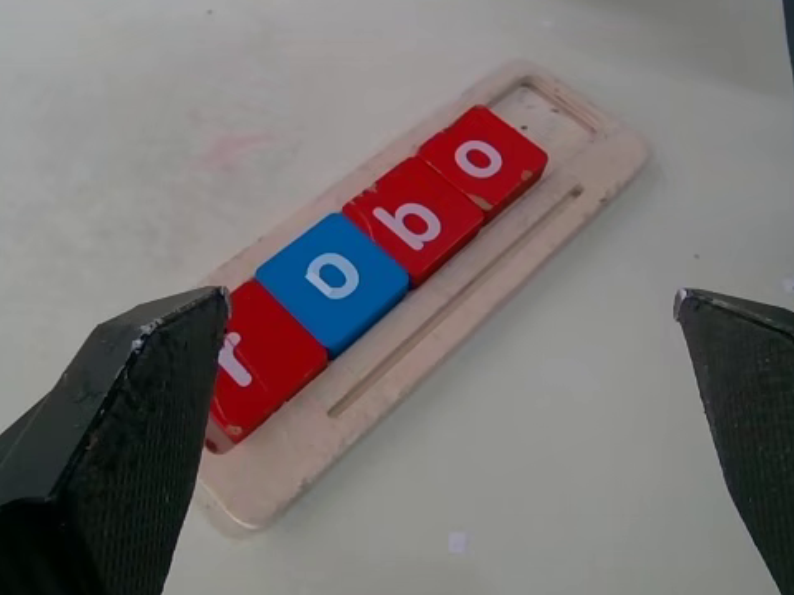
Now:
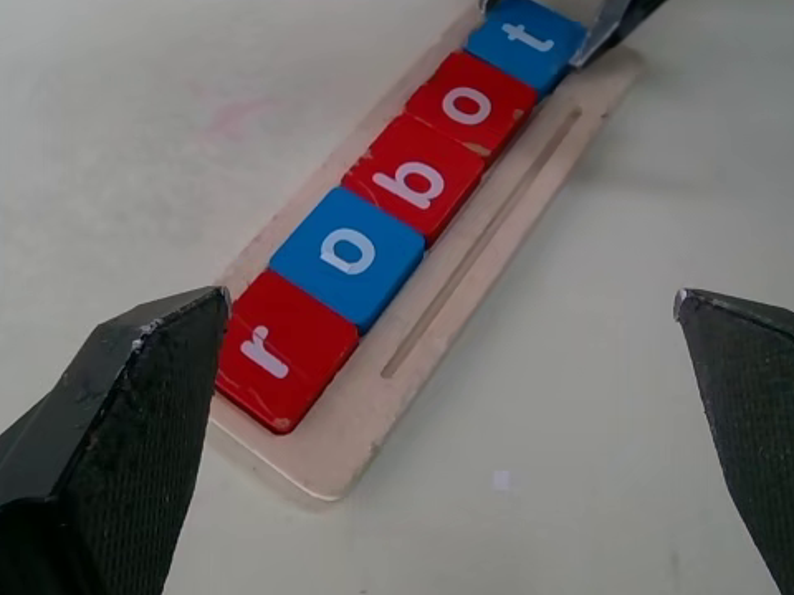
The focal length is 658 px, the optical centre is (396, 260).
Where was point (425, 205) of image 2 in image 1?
[418, 246]
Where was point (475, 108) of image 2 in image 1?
[486, 162]
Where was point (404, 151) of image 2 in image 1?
[408, 191]
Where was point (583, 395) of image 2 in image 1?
[536, 461]
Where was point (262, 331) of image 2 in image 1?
[234, 337]
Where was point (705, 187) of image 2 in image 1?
[690, 282]
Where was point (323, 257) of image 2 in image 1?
[308, 277]
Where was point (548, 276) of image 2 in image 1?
[523, 338]
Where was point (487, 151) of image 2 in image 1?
[488, 205]
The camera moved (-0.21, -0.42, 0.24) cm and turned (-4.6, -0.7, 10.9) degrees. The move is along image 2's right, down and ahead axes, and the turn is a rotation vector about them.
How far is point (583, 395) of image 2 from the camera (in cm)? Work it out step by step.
Match in image 1: (536, 461)
Lens distortion: small
Without the rotation = (536, 461) rotated by (4.6, 0.7, -10.9) degrees = (572, 375)
Parallax in y = 375 - 395 = -20 px
Pixels from centre = 375 - 260 = 115 px
Depth = (focal length × move down - pixels from centre × move ahead) / parallax = (658 × (-0.42) - 115 × 0.24) / (-20) = (-276.36 - 27.6) / (-20) = -303.96 / (-20) = 15.2 cm
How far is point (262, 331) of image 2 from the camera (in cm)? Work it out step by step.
Match in image 1: (234, 337)
Lens distortion: small
Without the rotation = (234, 337) rotated by (4.6, 0.7, -10.9) degrees = (256, 312)
Parallax in y = 312 - 331 = -19 px
Pixels from centre = 312 - 260 = 52 px
Depth = (focal length × move down - pixels from centre × move ahead) / parallax = (658 × (-0.42) - 52 × 0.24) / (-19) = (-276.36 - 12.48) / (-19) = -288.84 / (-19) = 15.2 cm
